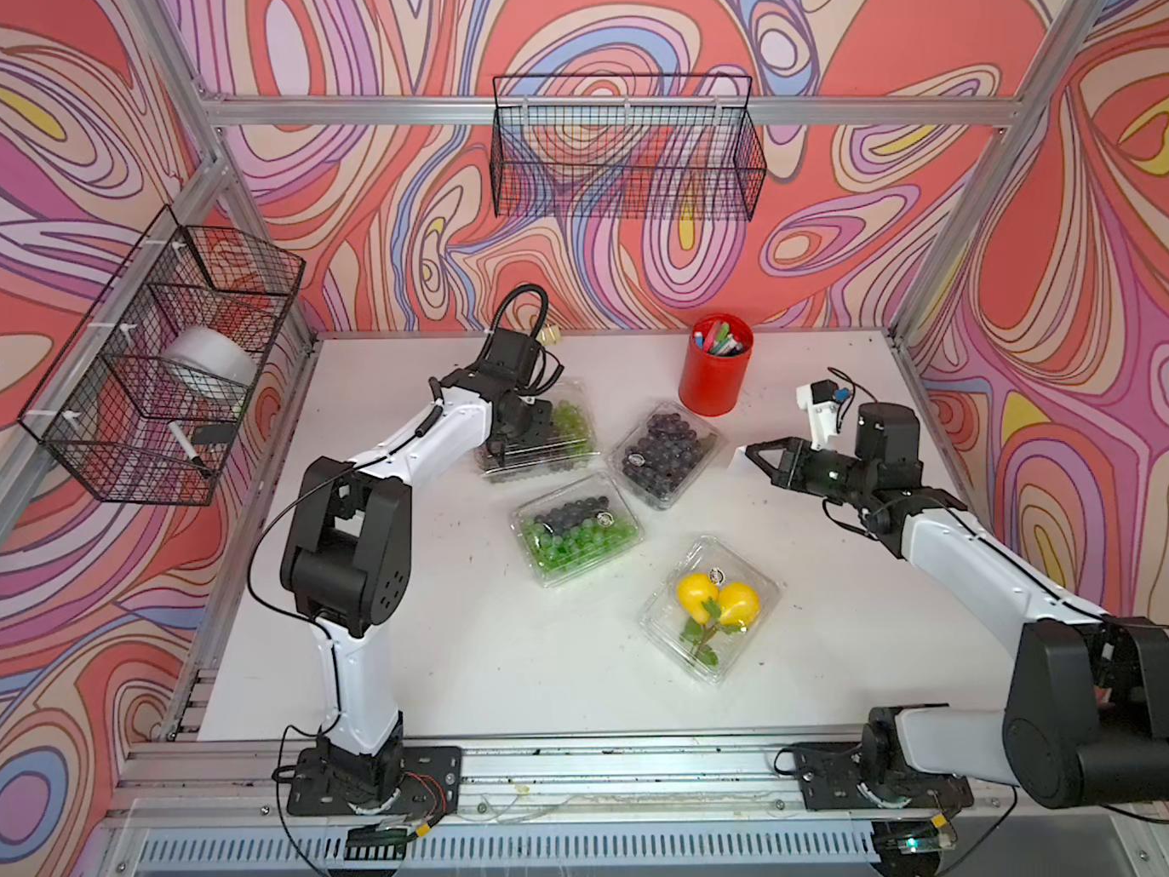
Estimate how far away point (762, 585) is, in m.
0.856
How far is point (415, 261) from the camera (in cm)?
114.1
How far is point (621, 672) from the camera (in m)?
0.847
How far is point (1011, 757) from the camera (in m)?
0.469
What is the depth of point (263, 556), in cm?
94.9
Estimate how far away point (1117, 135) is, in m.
0.764
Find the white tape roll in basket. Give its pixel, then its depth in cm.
(214, 352), 75.4 cm
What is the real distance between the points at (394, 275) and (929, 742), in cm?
104.5
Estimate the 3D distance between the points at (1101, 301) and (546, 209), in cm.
79.6
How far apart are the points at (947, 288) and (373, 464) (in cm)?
105.8
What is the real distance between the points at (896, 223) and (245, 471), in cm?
119.5
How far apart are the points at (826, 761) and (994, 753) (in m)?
0.292
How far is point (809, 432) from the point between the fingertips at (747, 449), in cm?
10.4
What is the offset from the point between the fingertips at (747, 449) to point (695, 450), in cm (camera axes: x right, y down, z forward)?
-4.9, 1.3, 12.4
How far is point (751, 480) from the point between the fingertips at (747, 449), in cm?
17.5
